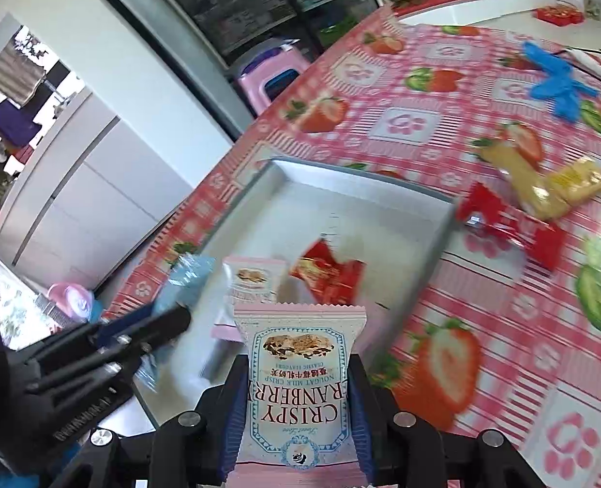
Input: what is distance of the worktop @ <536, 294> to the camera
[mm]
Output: Around 164 mm
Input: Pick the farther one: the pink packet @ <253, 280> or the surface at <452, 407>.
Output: The pink packet @ <253, 280>
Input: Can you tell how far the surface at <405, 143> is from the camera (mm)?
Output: Around 301 mm
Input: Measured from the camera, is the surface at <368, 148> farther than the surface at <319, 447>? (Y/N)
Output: Y
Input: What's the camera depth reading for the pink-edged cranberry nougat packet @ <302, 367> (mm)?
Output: Around 100 mm
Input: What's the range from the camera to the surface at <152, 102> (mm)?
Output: Around 967 mm
